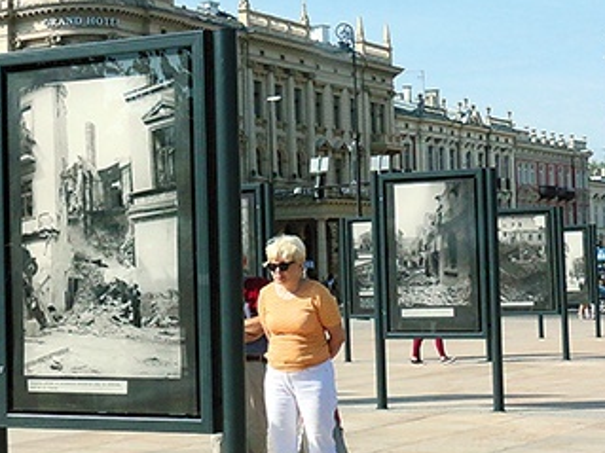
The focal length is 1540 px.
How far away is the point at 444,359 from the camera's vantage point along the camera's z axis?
26.0 metres

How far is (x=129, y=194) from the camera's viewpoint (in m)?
7.22

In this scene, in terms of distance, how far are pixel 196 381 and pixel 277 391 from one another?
1686 mm

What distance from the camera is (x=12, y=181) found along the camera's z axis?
7.49m

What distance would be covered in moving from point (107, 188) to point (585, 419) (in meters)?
9.13

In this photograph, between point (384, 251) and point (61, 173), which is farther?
point (384, 251)

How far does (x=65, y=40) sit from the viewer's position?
76996 millimetres

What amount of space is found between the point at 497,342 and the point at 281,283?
7.63 m

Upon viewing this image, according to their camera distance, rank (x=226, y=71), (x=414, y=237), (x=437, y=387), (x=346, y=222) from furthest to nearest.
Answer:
(x=346, y=222) → (x=437, y=387) → (x=414, y=237) → (x=226, y=71)

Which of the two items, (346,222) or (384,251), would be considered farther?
(346,222)

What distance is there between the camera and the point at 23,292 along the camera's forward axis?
7.44 metres

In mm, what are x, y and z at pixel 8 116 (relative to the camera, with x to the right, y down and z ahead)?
(-1448, -542, 7512)

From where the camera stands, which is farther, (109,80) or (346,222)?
(346,222)

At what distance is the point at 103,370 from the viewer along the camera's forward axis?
7.24m

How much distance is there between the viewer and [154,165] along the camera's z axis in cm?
713

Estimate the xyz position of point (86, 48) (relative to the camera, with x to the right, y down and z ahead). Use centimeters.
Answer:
(-103, -85, 726)

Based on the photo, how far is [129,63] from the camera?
23.5 feet

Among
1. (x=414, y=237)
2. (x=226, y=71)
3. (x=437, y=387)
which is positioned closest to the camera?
(x=226, y=71)

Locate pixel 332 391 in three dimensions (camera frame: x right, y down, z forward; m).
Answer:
(0.17, 0.92, 8.63)

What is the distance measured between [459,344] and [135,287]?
24532 millimetres

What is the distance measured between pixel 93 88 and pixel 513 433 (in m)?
8.01

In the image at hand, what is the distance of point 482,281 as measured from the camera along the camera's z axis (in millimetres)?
16405

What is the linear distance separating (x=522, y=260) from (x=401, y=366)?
3.43 m
